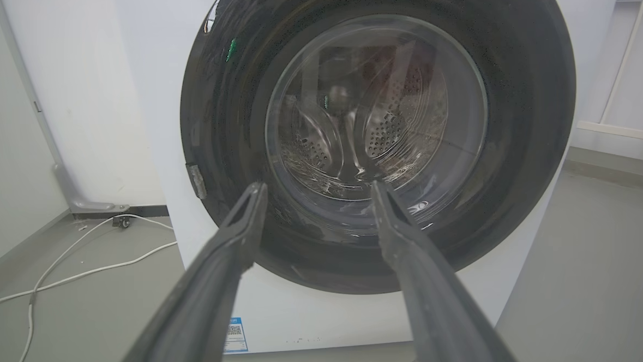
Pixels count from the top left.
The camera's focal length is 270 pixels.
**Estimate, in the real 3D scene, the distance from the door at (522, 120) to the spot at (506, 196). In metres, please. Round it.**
The door at (522, 120) and the spot at (506, 196) sit about 0.11 metres from each other.

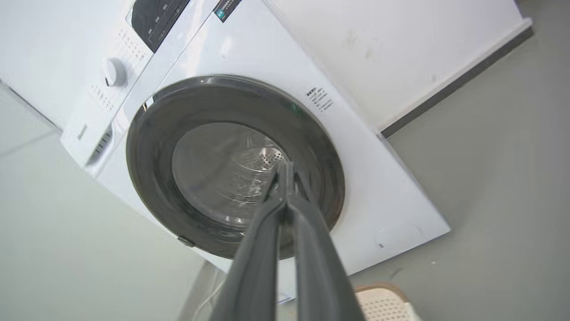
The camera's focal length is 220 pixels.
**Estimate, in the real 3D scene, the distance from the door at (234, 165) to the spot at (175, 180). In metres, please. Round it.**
The door at (234, 165) and the spot at (175, 180) sit about 0.15 metres from each other.

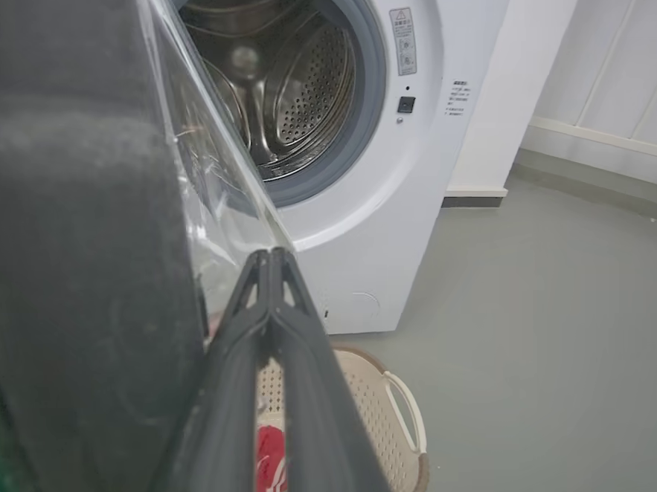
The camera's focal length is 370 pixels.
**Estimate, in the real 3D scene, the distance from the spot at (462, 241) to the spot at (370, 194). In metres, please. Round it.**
The spot at (462, 241) and the spot at (370, 194) sit about 0.70 metres from each other.

